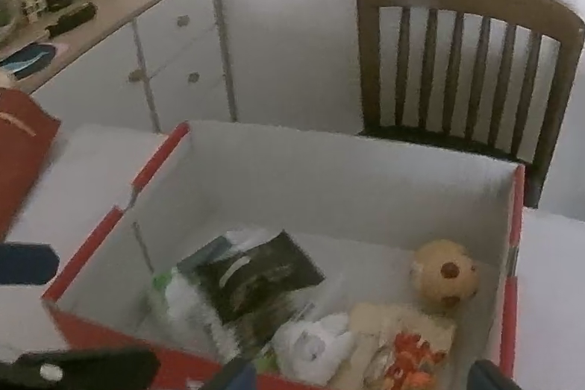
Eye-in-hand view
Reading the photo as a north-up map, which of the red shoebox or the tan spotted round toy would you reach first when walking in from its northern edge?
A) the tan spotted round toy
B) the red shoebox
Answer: B
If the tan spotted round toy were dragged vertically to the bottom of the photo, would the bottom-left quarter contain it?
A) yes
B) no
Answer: B
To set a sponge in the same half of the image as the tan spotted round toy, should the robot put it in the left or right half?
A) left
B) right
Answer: B
